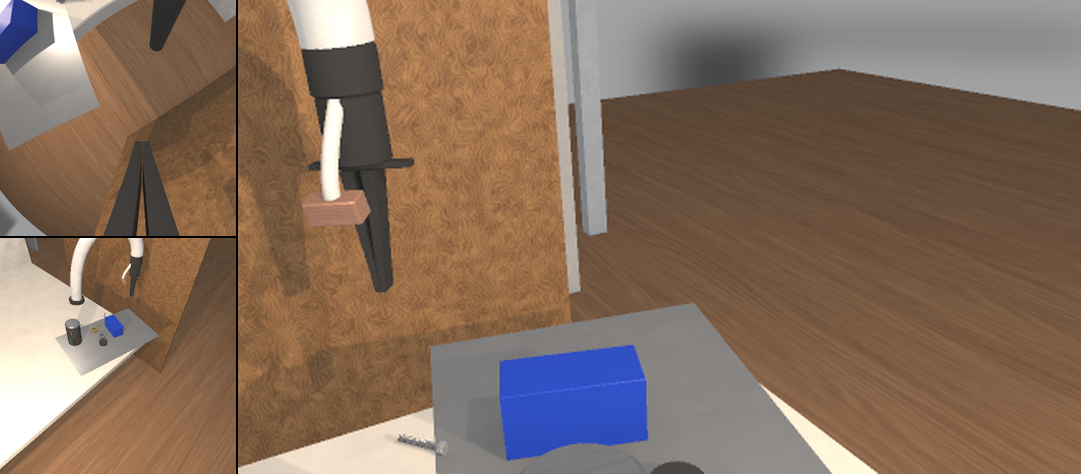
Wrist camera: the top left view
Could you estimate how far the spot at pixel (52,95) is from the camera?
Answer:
15.6 centimeters.
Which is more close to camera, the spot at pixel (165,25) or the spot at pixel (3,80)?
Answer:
The spot at pixel (3,80).
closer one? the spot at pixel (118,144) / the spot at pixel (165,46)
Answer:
The spot at pixel (165,46).
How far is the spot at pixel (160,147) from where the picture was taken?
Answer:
45.3 centimeters.
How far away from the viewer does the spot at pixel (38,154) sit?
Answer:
115.5 centimeters.
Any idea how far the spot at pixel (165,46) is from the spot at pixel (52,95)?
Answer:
76.6 centimeters.
